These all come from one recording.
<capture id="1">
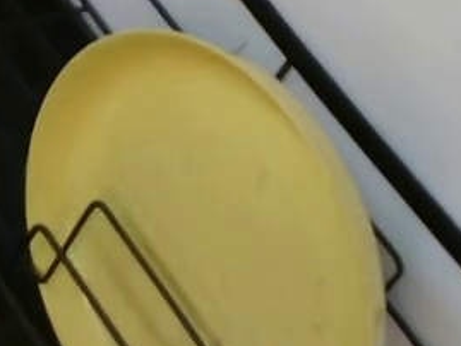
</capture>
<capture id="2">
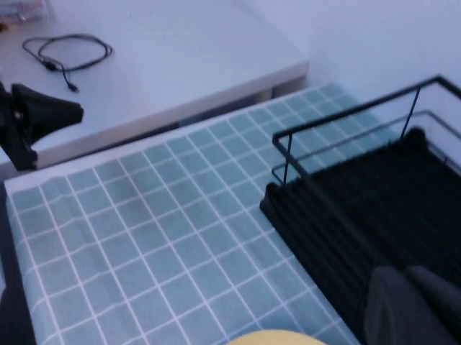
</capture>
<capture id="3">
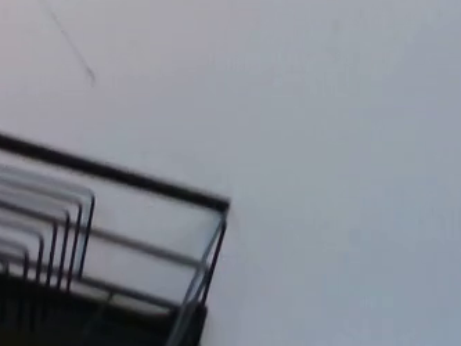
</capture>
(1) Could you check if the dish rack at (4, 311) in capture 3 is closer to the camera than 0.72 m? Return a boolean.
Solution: True
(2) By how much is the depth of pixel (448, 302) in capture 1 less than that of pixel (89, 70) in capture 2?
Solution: 0.263 m.
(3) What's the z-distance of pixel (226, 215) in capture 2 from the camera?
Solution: Approx. 0.586 m.
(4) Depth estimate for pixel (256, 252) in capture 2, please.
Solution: Approx. 0.547 m.
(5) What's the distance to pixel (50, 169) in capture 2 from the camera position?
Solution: Approx. 0.633 m.
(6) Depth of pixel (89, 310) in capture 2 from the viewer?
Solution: Approx. 0.485 m.
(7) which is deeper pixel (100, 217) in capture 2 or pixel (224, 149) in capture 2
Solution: Pixel (224, 149) in capture 2.
